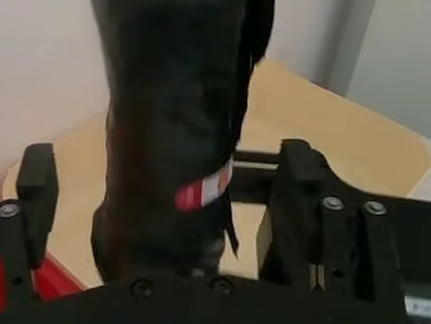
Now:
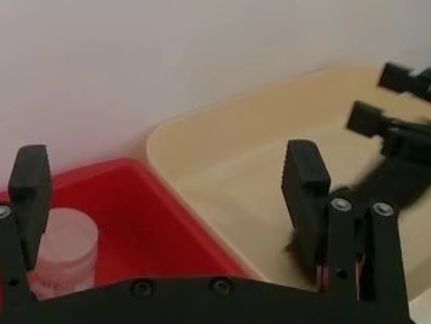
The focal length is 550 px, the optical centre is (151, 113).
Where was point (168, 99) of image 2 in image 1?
[22, 133]
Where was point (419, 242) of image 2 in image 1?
hidden
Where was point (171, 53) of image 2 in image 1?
[15, 84]
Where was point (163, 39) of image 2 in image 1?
[1, 71]
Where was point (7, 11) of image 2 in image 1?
out of view
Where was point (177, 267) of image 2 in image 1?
out of view
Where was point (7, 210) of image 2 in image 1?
on the gripper
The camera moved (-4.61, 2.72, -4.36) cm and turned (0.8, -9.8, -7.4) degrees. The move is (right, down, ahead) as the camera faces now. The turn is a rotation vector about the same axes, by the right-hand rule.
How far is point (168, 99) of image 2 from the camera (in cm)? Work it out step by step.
In image 1: (22, 133)
Lens distortion: small
With the camera's turn undone = (22, 133) rotated by (-0.8, 9.8, 7.4) degrees = (116, 130)
Parallax in x = 116 - 168 = -52 px
Pixels from centre = 116 - 151 = -35 px
Depth = (focal length * move right - pixels from centre * move ahead) / parallax = (550 * (-4.61) - (-35) * (-4.36)) / (-52) = (-2535.5 - 152.6) / (-52) = -2688.1 / (-52) = 51.7 cm
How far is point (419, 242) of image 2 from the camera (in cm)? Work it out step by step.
In image 1: hidden, so can't triangulate
Depth: about 55.2 cm
